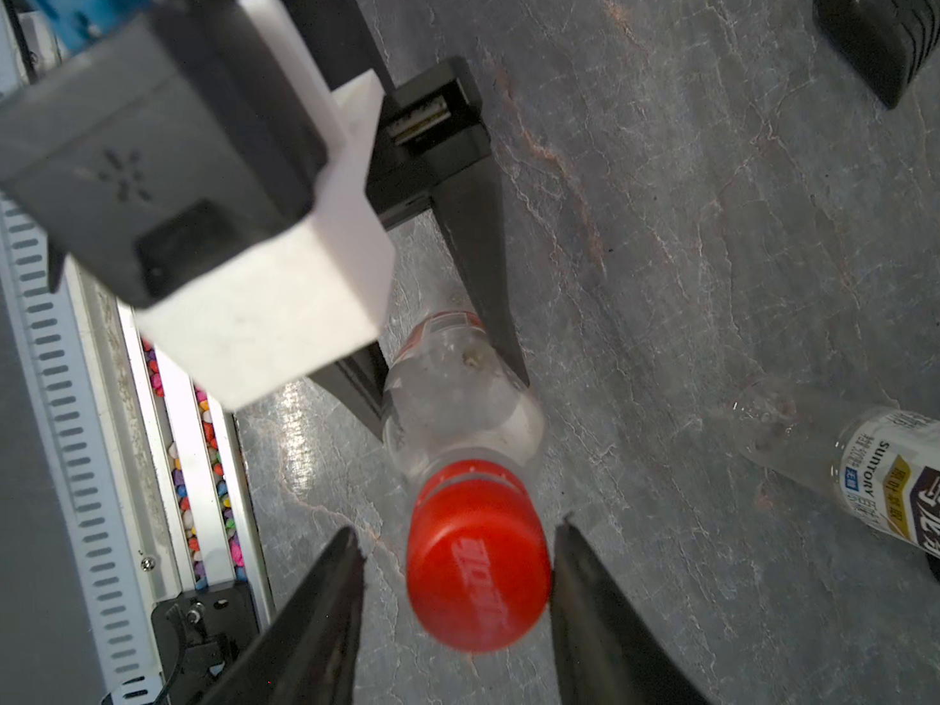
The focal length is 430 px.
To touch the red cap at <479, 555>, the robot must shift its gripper 0.004 metres to the right, 0.012 metres up and 0.008 metres back.
